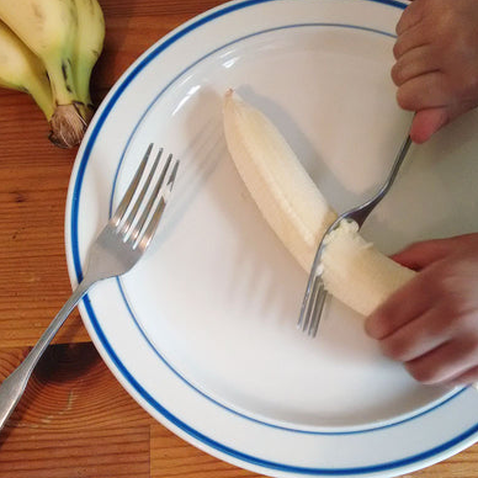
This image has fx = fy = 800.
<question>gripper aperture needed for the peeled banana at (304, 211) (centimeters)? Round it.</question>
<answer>I'd say 3cm.</answer>
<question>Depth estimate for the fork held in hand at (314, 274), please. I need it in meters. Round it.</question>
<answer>Depth: 0.40m.</answer>
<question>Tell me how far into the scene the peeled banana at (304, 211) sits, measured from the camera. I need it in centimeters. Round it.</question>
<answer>Estimated at 41cm.</answer>
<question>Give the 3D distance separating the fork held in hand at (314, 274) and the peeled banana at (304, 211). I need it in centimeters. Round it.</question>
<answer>That's roughly 3cm.</answer>
